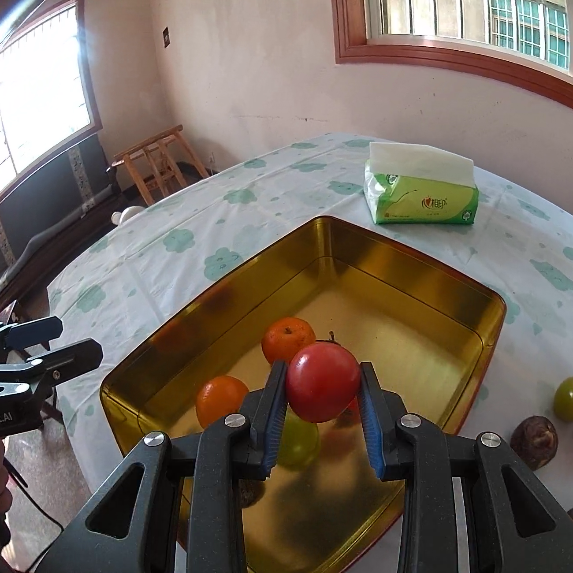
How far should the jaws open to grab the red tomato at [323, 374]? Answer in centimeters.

Roughly 3.2 cm.

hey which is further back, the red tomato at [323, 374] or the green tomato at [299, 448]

The green tomato.

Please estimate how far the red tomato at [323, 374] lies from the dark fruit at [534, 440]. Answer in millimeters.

Close to 146 mm.

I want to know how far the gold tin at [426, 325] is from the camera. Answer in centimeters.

Roughly 20.8 cm from the viewpoint.

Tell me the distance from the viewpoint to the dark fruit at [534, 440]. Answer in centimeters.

Roughly 11.3 cm.

